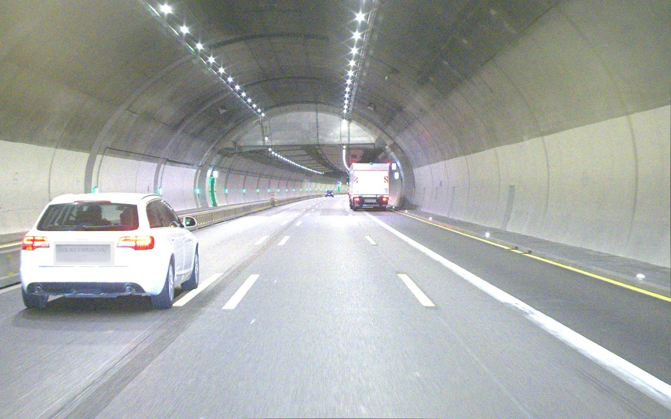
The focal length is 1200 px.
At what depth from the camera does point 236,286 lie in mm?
18637

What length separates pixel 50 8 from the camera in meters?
31.8

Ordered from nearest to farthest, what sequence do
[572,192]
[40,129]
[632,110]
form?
[632,110], [572,192], [40,129]

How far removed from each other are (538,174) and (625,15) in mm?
16842

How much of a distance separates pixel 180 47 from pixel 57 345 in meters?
36.8

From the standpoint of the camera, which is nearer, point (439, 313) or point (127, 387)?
point (127, 387)

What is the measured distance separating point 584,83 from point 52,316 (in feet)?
57.5

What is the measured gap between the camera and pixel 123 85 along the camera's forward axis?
4691 centimetres

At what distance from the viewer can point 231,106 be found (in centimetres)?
7573

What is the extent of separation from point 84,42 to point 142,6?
2.12 meters

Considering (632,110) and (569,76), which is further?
(569,76)

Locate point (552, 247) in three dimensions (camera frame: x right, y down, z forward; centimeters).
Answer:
(545, 104, 2988)

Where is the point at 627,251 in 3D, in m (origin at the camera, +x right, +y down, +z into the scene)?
(6.29, 0.98, 25.62)

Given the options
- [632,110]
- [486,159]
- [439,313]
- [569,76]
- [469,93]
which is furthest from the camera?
[486,159]

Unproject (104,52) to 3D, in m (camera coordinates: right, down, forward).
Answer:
(-7.68, -5.08, 40.15)

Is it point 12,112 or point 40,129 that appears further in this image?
point 40,129

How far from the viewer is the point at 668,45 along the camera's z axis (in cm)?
2112

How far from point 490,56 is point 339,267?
571 inches

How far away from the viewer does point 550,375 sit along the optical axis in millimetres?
9863

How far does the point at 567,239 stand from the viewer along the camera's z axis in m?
32.1

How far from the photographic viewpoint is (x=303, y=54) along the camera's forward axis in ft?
196

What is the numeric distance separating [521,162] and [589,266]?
19077 millimetres

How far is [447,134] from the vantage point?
6283cm
